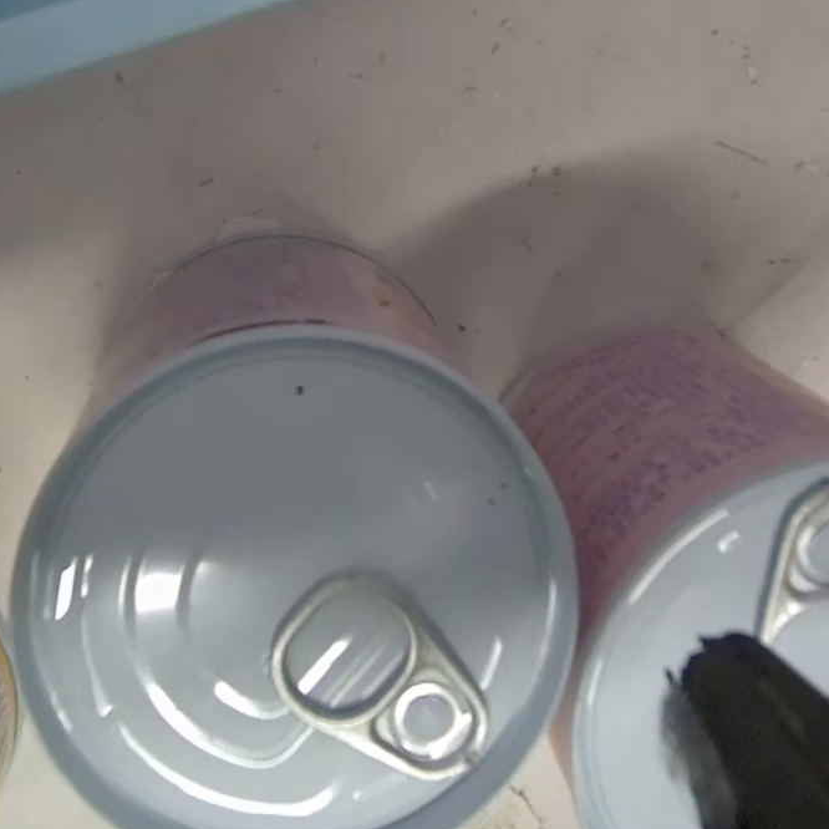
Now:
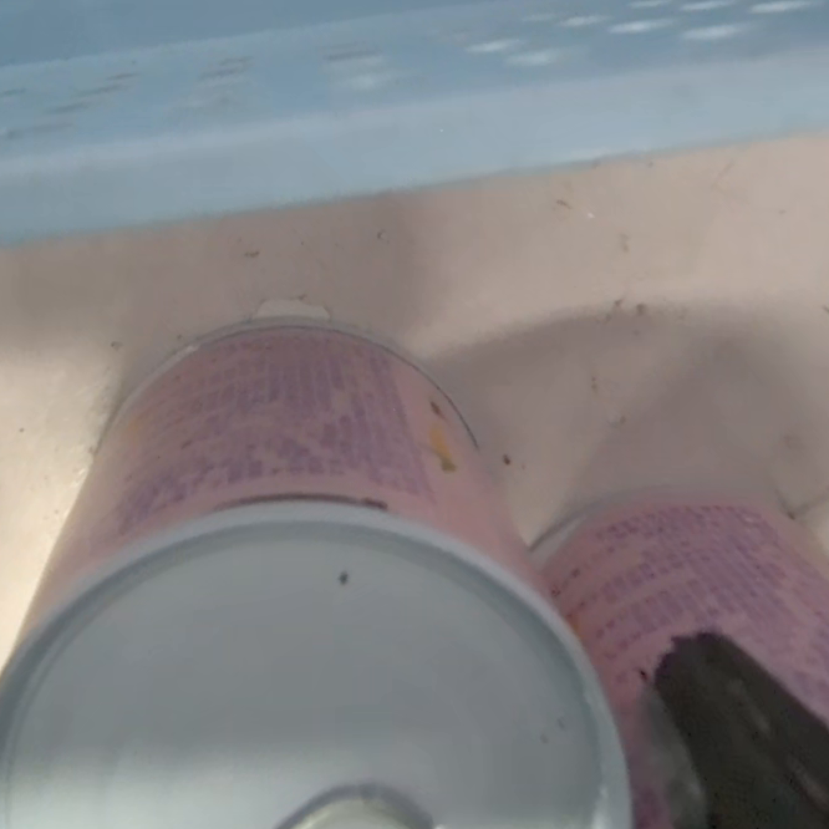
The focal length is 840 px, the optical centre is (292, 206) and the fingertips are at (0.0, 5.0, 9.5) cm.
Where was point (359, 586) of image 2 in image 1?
[313, 396]
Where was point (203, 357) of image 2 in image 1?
[175, 277]
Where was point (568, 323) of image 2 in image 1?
[494, 195]
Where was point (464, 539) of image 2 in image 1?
[399, 340]
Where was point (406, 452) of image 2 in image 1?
[347, 295]
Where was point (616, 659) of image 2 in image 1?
[567, 462]
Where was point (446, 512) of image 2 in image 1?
[383, 326]
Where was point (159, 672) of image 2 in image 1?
[161, 499]
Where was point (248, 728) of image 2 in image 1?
[243, 533]
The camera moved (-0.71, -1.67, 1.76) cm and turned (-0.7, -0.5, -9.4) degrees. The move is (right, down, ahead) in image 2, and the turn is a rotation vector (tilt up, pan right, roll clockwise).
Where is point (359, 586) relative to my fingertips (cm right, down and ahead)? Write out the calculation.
Match in image 1: (313, 396)
Lens distortion: small
With the camera's turn undone = (313, 396) rotated by (0.7, 0.5, 9.4) degrees = (290, 387)
Shift in y = 387 − 586 = -199 px
Pixels from centre = 387 − 206 = 181 px
Depth = (focal length × move down − pixels from centre × move ahead) / shift = (840 × (-1.67) − 181 × 1.76) / (-199) = (-1402.8 − 318.56) / (-199) = -1721.36 / (-199) = 8.7 cm
Right of the camera ≈ 0.7 cm
Down from the camera ≈ 3.7 cm
Offset = (right, down, depth) − fingertips = (0.7, 3.7, 8.7) − (0.0, 5.0, 9.5) = (0.7, -1.3, -0.8) cm
Is that point where the fingertips would close? maybe
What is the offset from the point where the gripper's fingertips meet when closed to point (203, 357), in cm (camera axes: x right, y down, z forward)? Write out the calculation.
Match in image 1: (175, 277)
Lens distortion: small
With the camera's turn undone = (175, 277) rotated by (0.7, 0.5, 9.4) degrees = (173, 247)
Shift in y = 247 − 357 = -110 px
Pixels from centre = 247 − 206 = 41 px
Depth = (focal length × move down − pixels from centre × move ahead) / shift = (840 × (-1.67) − 41 × 1.76) / (-110) = (-1402.8 − 72.16) / (-110) = -1474.96 / (-110) = 13.4 cm
Right of the camera = (x − centre x) × depth / focal length = (203 − 292) × 13.4 / 840 = -1.4 cm
Down from the camera = (y − centre y) × depth / focal length = (357 − 206) × 13.4 / 840 = 2.4 cm
Offset = (right, down, depth) − fingertips = (-1.4, 2.4, 13.4) − (0.0, 5.0, 9.5) = (-1.4, -2.6, 3.9) cm
Is that point where the fingertips would close? no
